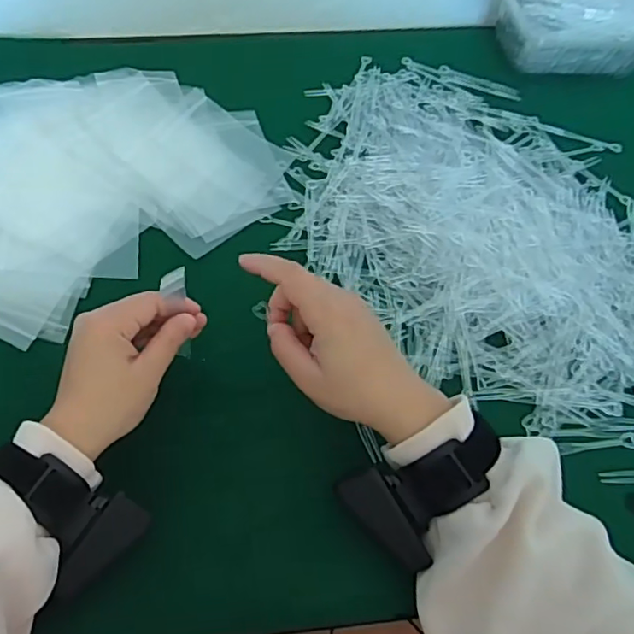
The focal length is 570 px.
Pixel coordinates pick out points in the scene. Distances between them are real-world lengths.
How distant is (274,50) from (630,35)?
35.6 centimetres

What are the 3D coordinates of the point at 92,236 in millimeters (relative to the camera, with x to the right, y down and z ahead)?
(-191, -69, 468)

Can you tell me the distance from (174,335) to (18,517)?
15.0 centimetres

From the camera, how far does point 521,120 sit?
2.148 feet

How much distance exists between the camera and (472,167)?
55.3 cm

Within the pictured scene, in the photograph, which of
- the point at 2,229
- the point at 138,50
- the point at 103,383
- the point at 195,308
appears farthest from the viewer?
the point at 138,50

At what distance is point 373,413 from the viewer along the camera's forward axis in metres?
0.37

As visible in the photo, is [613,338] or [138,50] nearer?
[613,338]

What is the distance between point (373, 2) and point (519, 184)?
0.971ft

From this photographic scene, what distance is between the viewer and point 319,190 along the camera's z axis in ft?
1.76

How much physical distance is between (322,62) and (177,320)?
16.16 inches

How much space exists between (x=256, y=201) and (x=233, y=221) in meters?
0.03

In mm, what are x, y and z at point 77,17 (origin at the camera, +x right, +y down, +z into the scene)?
(-263, -327, 619)

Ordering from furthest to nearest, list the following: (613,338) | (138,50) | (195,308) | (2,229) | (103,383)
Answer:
(138,50), (613,338), (2,229), (195,308), (103,383)

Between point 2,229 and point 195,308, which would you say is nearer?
point 195,308

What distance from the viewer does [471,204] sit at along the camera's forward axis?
1.739 feet

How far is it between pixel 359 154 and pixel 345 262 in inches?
4.70

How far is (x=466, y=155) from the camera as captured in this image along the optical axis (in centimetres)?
56.6

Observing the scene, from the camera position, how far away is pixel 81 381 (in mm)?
334

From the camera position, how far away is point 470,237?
1.666ft

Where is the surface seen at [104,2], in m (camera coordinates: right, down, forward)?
(-0.232, -0.339, 0.619)

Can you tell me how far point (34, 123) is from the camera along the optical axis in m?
0.49

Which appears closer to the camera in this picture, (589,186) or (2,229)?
(2,229)
